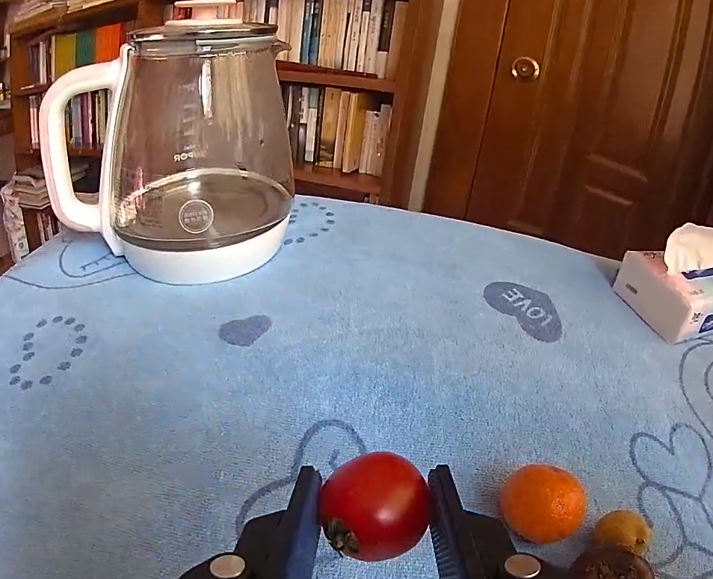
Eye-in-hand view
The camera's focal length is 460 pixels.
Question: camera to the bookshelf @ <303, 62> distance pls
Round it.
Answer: 109 centimeters.

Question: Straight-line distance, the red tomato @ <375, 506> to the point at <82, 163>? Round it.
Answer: 193 centimeters.

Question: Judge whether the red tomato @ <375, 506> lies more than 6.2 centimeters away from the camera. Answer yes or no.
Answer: Yes.

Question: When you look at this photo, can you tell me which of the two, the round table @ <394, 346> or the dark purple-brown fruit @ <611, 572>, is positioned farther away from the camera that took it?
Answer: The round table.

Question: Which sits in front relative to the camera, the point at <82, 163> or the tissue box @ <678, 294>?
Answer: The tissue box @ <678, 294>.

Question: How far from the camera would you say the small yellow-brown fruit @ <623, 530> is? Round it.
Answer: 16 centimeters.

